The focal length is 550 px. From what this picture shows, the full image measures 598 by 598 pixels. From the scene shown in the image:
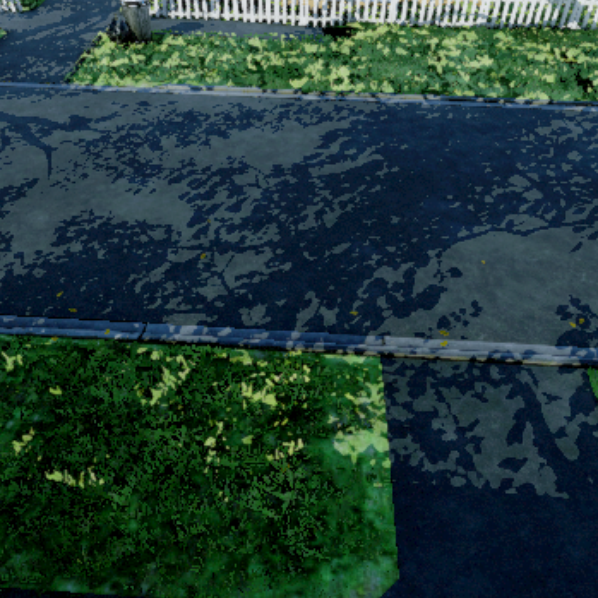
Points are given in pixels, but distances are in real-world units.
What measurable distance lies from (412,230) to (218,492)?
4795 millimetres

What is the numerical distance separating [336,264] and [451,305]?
5.19ft

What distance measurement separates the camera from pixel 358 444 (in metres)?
5.22

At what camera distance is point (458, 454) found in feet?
16.9

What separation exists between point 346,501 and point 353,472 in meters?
0.31

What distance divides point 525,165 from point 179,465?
25.2ft

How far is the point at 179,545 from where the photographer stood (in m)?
4.39

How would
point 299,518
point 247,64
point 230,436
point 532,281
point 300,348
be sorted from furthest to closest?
point 247,64 > point 532,281 > point 300,348 > point 230,436 > point 299,518

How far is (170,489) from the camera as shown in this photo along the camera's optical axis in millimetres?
4756

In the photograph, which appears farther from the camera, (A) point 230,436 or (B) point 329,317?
(B) point 329,317

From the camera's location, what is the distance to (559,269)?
7.39 m

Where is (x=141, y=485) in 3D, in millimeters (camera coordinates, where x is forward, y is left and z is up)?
(4813, 1417, -1687)

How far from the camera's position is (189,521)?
457 cm

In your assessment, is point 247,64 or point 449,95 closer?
point 449,95

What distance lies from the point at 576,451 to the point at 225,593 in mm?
3516

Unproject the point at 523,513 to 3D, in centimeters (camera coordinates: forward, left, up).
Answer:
(471, -196, -188)

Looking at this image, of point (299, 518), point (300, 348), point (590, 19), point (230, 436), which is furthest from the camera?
point (590, 19)

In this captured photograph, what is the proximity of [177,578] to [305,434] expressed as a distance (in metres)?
1.72

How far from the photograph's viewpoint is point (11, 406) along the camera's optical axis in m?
5.45

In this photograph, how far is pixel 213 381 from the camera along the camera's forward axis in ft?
19.1

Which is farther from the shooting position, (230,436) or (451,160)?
(451,160)

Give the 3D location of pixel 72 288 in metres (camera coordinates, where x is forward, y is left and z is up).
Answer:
(6.88, 2.85, 0.11)

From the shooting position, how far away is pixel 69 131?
10.0 metres
